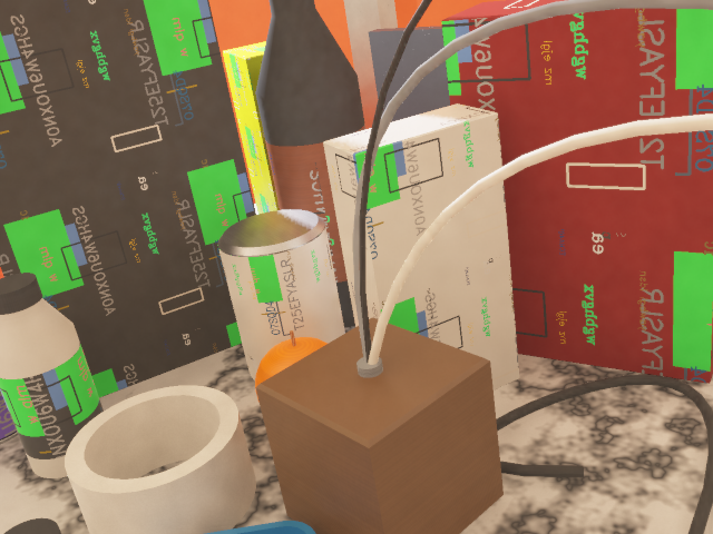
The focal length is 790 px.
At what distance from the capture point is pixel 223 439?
1.390 feet

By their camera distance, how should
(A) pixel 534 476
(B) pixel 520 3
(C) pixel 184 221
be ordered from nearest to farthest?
(A) pixel 534 476, (B) pixel 520 3, (C) pixel 184 221

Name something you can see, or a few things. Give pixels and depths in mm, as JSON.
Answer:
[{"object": "can", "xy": [281, 280], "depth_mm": 509}, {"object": "box", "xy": [465, 253], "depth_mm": 464}]

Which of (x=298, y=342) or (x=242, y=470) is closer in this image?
(x=242, y=470)

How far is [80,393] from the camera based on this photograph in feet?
1.61

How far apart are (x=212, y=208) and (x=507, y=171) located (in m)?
0.33

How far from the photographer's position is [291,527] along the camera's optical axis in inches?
15.78

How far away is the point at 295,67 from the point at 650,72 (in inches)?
9.32

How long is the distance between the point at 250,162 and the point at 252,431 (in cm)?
27.2

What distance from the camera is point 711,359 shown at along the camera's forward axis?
0.48 metres

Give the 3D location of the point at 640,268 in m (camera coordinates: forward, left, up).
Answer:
(0.472, -0.170, -0.001)

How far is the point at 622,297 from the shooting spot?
48.6 cm

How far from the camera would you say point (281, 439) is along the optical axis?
0.40 m

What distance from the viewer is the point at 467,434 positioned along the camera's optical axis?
384mm

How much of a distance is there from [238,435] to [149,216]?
0.20m

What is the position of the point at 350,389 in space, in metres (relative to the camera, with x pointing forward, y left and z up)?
(0.376, 0.003, -0.059)

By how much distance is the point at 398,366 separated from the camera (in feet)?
1.28

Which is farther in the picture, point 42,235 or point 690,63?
point 42,235
